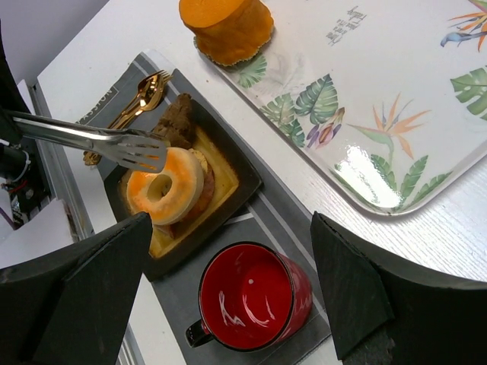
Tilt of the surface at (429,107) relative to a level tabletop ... 1°
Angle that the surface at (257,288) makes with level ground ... 2°
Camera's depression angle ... 58°
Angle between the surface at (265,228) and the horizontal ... 3°
